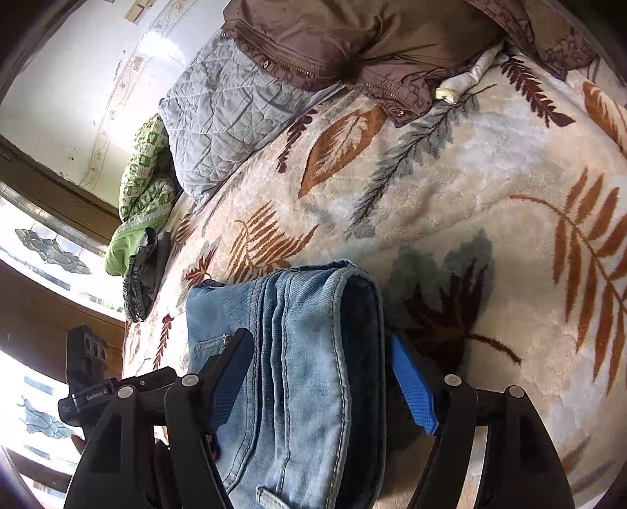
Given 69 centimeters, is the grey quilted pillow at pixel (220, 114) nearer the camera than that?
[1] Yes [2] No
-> [1]
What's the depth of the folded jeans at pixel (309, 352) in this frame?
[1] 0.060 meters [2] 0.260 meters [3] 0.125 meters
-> [3]
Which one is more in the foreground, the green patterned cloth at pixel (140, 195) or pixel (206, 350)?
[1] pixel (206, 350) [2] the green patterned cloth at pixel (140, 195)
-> [1]
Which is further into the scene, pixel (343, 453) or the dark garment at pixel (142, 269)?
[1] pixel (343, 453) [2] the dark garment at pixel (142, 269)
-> [2]
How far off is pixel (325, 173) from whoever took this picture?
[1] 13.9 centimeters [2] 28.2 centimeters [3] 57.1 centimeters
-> [2]
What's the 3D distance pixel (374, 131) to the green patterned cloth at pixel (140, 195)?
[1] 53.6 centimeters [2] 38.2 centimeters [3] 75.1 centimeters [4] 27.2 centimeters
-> [3]
